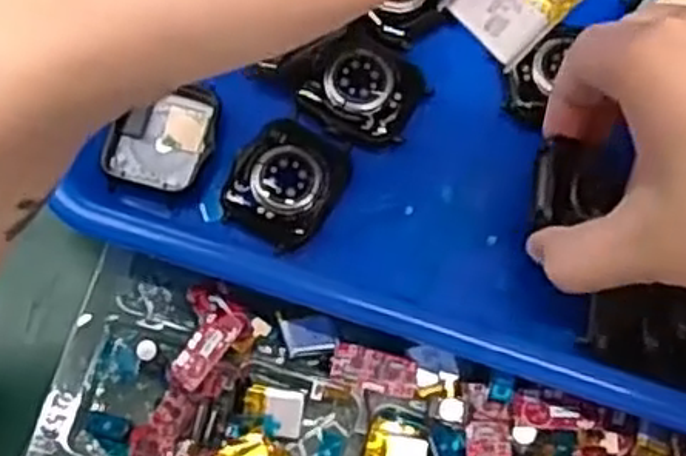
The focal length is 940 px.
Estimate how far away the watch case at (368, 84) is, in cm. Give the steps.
Edge pixels: (311, 61), (411, 120)
True span: about 4.1 cm
Span in pixels = sqrt((411 - 311)^2 + (120 - 61)^2) = 116 px
Depth = focal length * true span / span in pixels = 940 * 4.1 / 116 = 33.2 cm
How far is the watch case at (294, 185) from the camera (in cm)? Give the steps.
Edge pixels: (316, 133), (253, 235)
True span: about 4.2 cm
Span in pixels = sqrt((316 - 253)^2 + (235 - 133)^2) = 120 px
Depth = focal length * true span / span in pixels = 940 * 4.2 / 120 = 32.9 cm
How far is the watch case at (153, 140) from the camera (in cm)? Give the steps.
Edge pixels: (105, 141), (214, 140)
True span: about 3.9 cm
Span in pixels = sqrt((214 - 105)^2 + (141 - 140)^2) = 109 px
Depth = focal length * true span / span in pixels = 940 * 3.9 / 109 = 33.6 cm
